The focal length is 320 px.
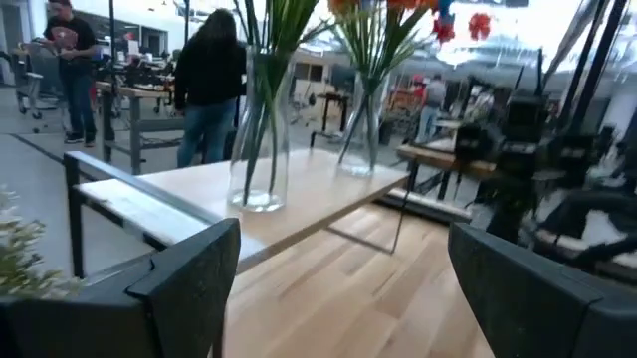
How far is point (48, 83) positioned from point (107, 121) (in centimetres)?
126.0

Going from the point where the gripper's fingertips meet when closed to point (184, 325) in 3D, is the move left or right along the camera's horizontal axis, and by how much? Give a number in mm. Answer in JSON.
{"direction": "left", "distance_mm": 41}

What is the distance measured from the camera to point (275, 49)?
269 millimetres

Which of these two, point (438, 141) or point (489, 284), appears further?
point (438, 141)

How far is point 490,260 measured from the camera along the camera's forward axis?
0.282 feet

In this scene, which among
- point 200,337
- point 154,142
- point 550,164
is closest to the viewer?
point 200,337

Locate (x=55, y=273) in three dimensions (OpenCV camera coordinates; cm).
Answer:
(-16.4, 5.7, 19.7)

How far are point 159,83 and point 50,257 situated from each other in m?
2.003

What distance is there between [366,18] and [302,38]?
0.185 m

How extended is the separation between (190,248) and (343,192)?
0.321 metres

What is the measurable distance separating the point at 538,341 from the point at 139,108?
11.684 ft

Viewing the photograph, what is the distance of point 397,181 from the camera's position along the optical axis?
1.594 feet

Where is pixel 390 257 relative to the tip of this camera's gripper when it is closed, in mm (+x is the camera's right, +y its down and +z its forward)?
(112, 112, 452)

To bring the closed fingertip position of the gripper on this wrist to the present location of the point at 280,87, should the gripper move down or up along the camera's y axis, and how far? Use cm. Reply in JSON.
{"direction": "up", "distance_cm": 10.3}

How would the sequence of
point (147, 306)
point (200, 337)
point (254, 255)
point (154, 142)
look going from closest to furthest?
point (147, 306)
point (200, 337)
point (254, 255)
point (154, 142)

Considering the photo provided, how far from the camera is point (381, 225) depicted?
2.278 feet

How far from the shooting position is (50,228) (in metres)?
2.084

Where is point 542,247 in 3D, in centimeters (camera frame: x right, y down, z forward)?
(44.5, 13.1, 63.9)

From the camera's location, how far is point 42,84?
12.371 ft

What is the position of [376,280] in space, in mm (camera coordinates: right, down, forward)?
(85, 150, 487)

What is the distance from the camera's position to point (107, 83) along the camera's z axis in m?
3.109

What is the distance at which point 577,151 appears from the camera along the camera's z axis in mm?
483

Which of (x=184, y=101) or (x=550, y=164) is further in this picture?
(x=184, y=101)

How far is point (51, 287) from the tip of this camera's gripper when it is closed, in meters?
0.184

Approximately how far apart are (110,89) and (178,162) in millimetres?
1050

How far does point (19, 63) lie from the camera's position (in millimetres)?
3737

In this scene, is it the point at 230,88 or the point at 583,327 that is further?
the point at 230,88
